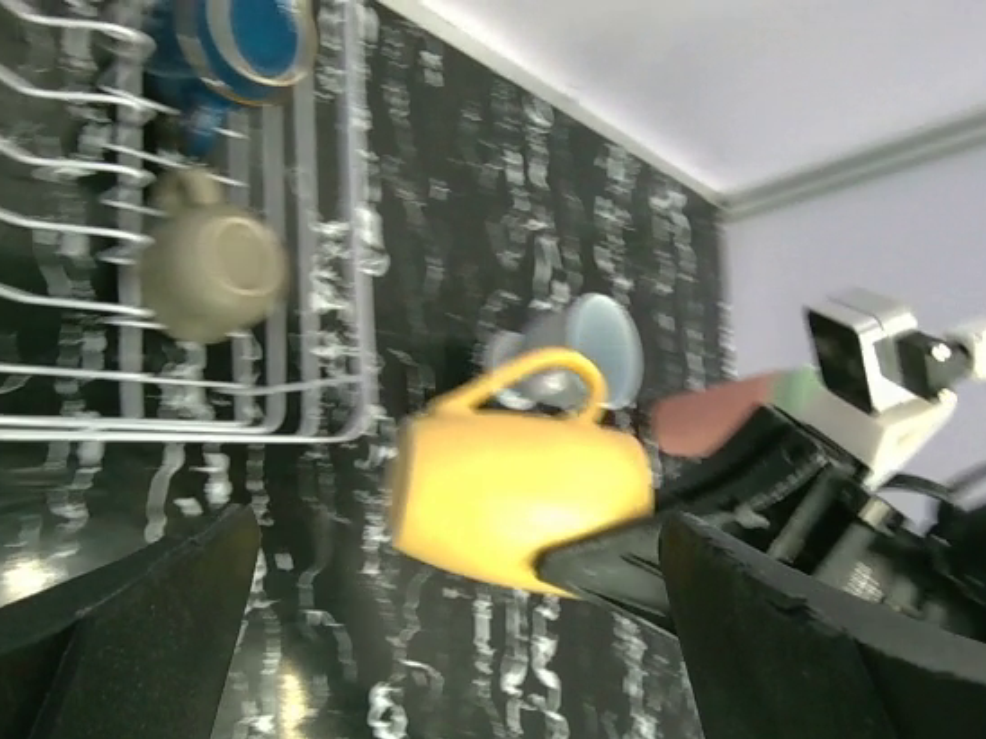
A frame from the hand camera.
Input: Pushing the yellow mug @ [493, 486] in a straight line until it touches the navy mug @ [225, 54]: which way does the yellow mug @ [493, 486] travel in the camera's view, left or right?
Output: left
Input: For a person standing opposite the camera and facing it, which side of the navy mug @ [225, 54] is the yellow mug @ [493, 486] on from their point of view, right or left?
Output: left
